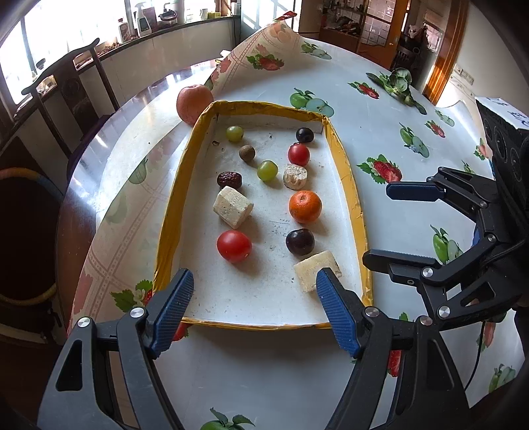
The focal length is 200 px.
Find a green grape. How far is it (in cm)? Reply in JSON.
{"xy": [267, 170], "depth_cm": 24.1}
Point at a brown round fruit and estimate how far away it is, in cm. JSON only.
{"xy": [232, 179], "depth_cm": 23.3}
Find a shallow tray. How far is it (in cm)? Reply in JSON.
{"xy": [256, 293], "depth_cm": 18.4}
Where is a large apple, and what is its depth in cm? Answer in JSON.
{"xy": [193, 99], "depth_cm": 28.6}
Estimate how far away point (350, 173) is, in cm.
21.6
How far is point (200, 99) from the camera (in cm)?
29.1
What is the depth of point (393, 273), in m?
0.101
